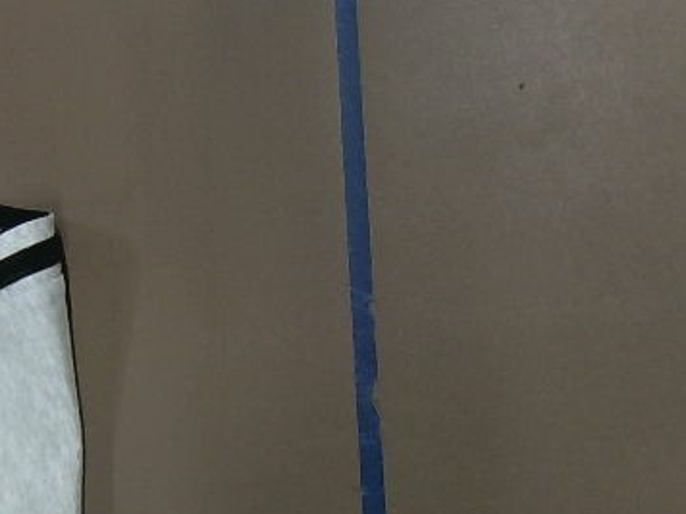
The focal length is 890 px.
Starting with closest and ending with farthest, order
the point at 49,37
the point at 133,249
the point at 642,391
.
the point at 642,391
the point at 133,249
the point at 49,37

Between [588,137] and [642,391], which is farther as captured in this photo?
[588,137]

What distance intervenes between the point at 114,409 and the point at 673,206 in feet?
0.850

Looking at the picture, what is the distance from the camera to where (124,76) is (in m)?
0.436

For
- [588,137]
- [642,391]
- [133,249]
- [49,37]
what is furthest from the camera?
[49,37]

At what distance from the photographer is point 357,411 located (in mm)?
381

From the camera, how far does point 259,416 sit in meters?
0.388

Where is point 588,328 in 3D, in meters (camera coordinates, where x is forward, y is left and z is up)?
(0.371, -0.102, -0.030)

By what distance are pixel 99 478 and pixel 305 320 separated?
0.118 metres

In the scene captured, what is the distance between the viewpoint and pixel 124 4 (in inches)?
17.49

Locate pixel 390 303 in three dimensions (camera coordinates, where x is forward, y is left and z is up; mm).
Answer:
(388, -21, -20)

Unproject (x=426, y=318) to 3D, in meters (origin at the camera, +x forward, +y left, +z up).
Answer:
(0.384, -0.036, -0.027)

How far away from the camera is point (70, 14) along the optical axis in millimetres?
449

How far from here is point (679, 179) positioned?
0.378 meters

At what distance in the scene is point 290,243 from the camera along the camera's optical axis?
0.403 metres

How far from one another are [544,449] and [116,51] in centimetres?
27.4

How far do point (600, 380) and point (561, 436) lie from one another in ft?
0.092

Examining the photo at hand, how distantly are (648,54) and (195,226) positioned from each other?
8.37 inches

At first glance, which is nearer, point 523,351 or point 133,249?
point 523,351

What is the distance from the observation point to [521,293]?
1.245 feet

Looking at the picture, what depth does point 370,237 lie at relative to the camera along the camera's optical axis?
0.396 meters

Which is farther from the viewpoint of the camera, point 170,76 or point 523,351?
point 170,76

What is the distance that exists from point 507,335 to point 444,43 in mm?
136
